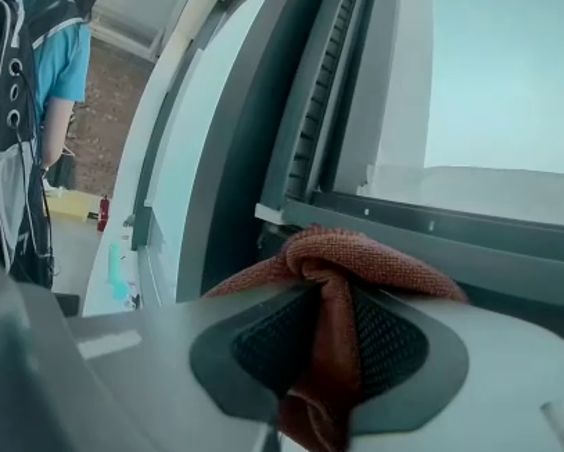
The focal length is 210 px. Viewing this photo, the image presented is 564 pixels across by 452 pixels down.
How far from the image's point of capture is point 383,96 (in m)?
0.16

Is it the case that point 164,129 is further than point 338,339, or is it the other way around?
point 164,129

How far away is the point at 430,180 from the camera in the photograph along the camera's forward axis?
0.438ft

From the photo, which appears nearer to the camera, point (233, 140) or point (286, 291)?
point (286, 291)

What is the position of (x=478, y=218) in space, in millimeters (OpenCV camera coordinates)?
(88, 1, 70)

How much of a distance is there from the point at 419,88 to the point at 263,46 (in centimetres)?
14.5

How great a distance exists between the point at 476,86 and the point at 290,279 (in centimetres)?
19.9

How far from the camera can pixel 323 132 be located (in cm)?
14.0

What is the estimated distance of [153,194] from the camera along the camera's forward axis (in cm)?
159.1

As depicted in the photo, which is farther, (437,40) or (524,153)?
(437,40)

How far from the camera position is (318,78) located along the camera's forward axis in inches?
4.91

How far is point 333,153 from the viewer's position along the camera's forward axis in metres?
0.15

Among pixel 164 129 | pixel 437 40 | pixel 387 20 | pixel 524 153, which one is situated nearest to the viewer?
pixel 524 153

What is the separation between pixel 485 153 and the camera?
9.8 centimetres

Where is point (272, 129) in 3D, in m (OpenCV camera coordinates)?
(-0.010, -0.075, 0.155)

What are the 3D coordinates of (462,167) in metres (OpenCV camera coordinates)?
(0.131, -0.038, 0.113)

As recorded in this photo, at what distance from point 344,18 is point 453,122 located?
0.433 ft

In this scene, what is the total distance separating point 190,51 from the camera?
4.709 feet

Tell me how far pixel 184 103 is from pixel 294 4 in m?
1.44

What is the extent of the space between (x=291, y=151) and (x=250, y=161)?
0.122 feet

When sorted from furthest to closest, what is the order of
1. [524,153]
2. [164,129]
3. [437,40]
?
[164,129], [437,40], [524,153]

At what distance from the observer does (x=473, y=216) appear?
7.3cm

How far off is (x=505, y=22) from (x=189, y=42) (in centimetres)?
308.8
